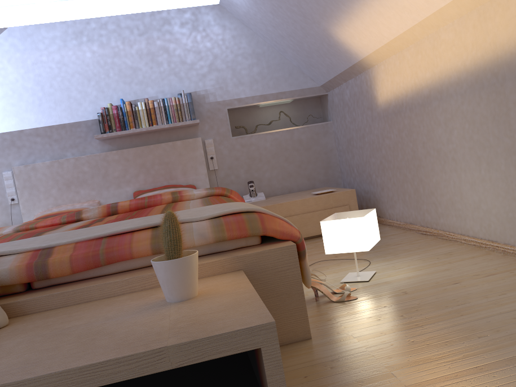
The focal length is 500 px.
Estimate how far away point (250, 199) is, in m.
4.583
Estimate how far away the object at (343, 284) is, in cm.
237.6
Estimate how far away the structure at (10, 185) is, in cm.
442.5
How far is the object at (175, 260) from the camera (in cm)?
152.5
